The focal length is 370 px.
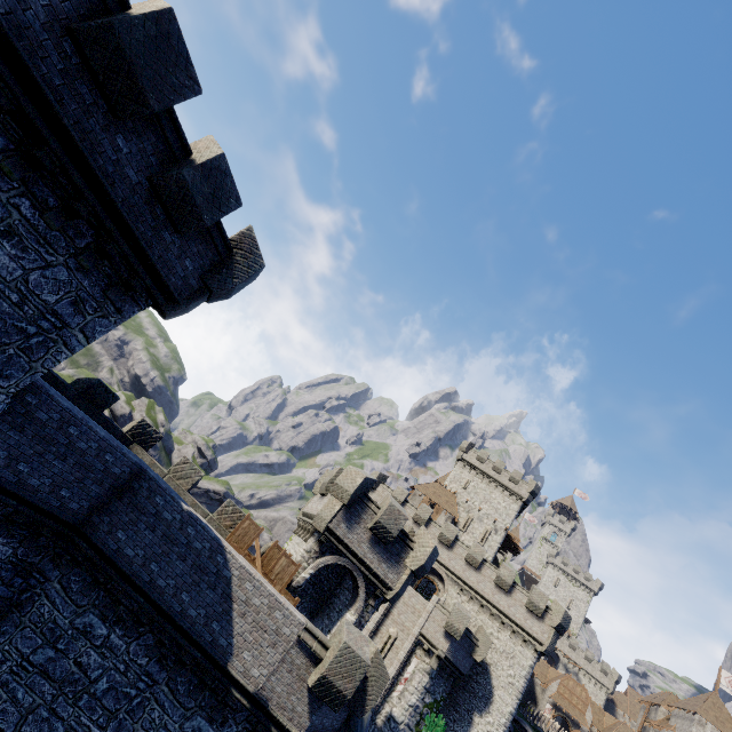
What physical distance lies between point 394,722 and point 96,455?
2830cm

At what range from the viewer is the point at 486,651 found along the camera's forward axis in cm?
2888

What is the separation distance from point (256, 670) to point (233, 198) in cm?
1527

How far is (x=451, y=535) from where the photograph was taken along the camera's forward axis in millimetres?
35812

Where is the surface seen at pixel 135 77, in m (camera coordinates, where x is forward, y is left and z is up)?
(6.81, 4.29, 5.37)

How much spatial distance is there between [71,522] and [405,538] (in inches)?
585

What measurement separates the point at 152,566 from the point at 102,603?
6.09 feet

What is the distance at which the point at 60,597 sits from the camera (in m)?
12.0

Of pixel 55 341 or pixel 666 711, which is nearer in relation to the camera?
pixel 55 341

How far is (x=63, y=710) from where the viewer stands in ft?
37.0

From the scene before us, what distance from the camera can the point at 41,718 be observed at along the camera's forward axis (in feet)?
36.3

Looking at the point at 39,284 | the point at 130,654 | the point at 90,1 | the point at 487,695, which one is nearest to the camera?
the point at 90,1

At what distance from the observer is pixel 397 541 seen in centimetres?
1973

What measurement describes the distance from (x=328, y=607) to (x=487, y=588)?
19.3 m

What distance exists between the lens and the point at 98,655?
39.0 ft

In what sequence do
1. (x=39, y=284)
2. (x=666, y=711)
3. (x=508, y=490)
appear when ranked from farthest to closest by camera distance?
1. (x=666, y=711)
2. (x=508, y=490)
3. (x=39, y=284)

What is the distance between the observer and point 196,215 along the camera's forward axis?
352 inches

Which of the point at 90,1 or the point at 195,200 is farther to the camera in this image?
the point at 195,200

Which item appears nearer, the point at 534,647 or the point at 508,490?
the point at 534,647

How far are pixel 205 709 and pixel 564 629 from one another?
102ft

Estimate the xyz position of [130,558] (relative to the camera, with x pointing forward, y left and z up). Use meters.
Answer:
(12.52, 8.04, -6.59)

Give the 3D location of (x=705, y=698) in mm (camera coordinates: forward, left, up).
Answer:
(53969, -50005, -48994)

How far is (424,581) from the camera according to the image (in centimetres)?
4994
